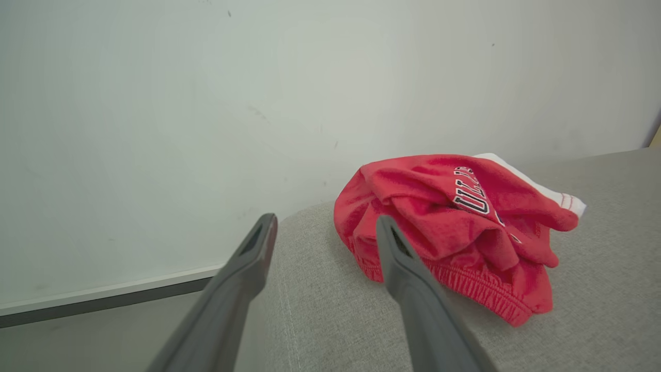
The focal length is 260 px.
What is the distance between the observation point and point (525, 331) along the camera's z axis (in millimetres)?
163

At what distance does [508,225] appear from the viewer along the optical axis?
0.184 m

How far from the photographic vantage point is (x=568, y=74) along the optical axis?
618mm

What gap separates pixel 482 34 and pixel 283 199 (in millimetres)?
567

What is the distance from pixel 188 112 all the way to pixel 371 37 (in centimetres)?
37.4

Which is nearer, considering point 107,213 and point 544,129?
point 107,213

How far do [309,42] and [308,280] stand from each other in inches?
16.83

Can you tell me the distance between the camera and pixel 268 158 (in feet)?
1.778

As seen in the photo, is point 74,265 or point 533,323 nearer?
point 533,323

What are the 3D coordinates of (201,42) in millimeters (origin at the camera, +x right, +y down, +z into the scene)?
(-215, -274, 415)

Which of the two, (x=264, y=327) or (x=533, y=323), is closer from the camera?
(x=533, y=323)

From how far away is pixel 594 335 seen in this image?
0.503ft

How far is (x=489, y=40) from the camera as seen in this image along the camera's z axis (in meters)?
0.532

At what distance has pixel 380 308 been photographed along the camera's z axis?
0.199 meters

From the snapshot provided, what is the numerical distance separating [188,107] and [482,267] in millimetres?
513

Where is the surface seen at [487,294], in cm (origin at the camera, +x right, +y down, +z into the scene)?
(10.1, 5.7, 15.8)

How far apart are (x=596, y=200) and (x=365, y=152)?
40.7 cm

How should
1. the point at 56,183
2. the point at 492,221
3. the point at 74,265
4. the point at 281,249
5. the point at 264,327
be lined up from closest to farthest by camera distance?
1. the point at 492,221
2. the point at 264,327
3. the point at 281,249
4. the point at 56,183
5. the point at 74,265

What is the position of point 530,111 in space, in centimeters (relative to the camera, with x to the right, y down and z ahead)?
(53.8, -25.1, 65.1)

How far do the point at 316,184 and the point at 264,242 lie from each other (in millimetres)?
518

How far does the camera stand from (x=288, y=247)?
302 millimetres

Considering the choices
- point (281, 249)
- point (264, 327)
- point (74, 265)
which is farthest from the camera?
point (74, 265)

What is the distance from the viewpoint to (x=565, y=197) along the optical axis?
191mm
